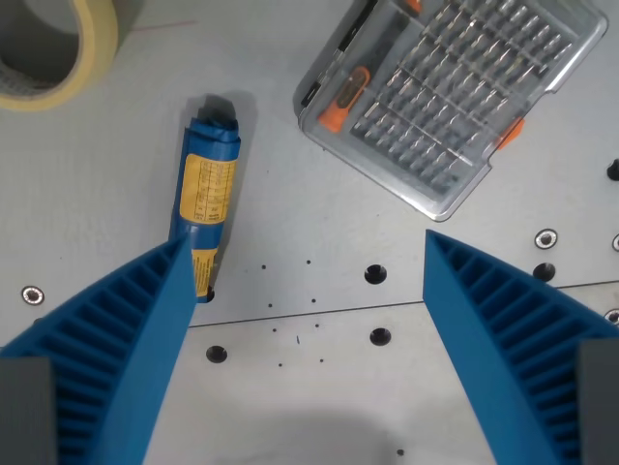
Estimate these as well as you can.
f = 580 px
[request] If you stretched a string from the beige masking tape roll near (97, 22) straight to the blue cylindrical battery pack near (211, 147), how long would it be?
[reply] Approx. 9.9 centimeters.
